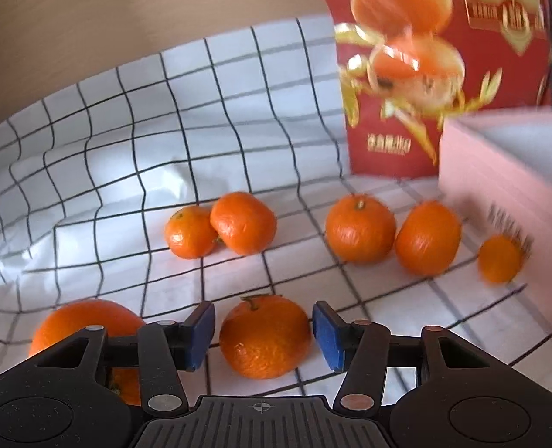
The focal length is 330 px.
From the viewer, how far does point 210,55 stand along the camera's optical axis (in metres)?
0.288

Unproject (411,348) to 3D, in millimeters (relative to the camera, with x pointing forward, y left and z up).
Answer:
(87, -41, -37)

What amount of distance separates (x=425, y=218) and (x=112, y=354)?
0.170 metres

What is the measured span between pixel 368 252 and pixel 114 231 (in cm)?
20.6

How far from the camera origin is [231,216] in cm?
22.4

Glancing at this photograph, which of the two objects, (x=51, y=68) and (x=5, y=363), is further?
(x=51, y=68)

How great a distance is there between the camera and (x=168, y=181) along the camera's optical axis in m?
0.267

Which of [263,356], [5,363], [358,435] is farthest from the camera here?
[5,363]

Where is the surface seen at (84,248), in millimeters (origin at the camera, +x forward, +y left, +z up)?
(252, 169, -21)

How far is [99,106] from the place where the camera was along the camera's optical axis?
29.0 cm

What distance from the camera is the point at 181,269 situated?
24.9 centimetres

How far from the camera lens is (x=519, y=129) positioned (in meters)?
0.231

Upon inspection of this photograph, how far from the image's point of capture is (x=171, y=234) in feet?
0.791

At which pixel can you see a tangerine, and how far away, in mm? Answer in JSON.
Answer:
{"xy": [266, 343], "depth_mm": 144}

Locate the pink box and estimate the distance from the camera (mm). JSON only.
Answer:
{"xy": [521, 186], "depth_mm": 152}

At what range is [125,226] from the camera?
258 millimetres

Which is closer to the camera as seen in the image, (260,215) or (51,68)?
(260,215)

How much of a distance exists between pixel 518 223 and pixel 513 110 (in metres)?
0.150

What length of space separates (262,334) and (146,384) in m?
0.086

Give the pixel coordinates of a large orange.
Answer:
(85, 321)
